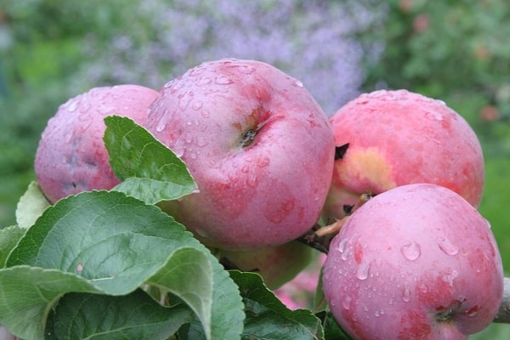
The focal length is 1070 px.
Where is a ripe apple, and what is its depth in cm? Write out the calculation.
Pixel: (246, 152)
Edge pixels: (205, 62), (286, 240)
Size in the image = √((286 - 205)² + (240 - 62)²) = 196 px
True size ≈ 8.2 cm
Depth = focal length · true size / size in the image = 1070 · 8.2 / 196 = 44.8 cm
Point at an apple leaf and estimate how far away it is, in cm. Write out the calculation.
Pixel: (144, 163)
Edge pixels: (104, 122), (181, 196)
Size in the image = √((181 - 104)² + (196 - 122)²) = 107 px
True size ≈ 4.3 cm
Depth = focal length · true size / size in the image = 1070 · 4.3 / 107 = 43.0 cm
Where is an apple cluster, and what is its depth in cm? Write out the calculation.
Pixel: (310, 181)
Edge pixels: (69, 99), (501, 263)
Size in the image = √((501 - 69)² + (263 - 99)²) = 462 px
True size ≈ 19.3 cm
Depth = focal length · true size / size in the image = 1070 · 19.3 / 462 = 44.7 cm
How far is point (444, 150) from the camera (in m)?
0.476
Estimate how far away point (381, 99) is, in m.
0.503
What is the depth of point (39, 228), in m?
0.419
